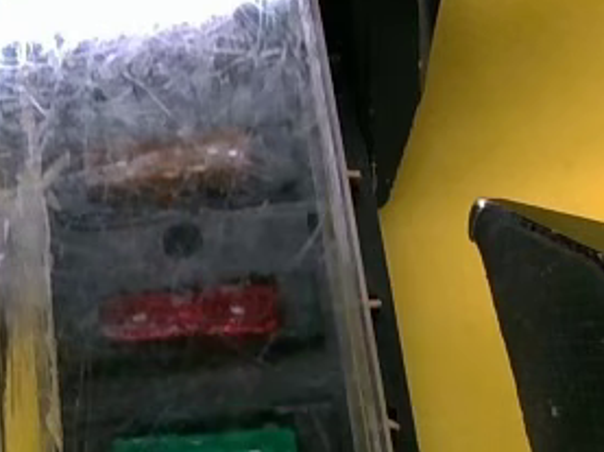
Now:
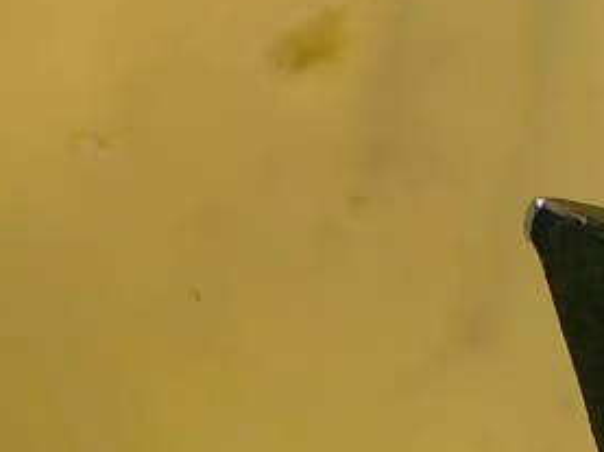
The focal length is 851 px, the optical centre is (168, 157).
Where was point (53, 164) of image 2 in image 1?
out of view
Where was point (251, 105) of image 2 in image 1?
out of view
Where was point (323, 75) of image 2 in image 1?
out of view
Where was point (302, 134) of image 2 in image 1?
out of view
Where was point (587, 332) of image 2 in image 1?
on the gripper
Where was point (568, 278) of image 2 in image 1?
on the gripper
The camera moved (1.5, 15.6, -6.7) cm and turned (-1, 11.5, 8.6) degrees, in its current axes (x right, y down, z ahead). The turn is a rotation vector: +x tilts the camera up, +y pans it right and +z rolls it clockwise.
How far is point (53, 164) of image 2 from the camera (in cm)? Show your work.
In image 1: out of view, so can't triangulate
Depth by eye ≈ 16.3 cm
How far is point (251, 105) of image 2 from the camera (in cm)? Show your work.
In image 1: out of view, so can't triangulate
Depth by eye ≈ 17.2 cm
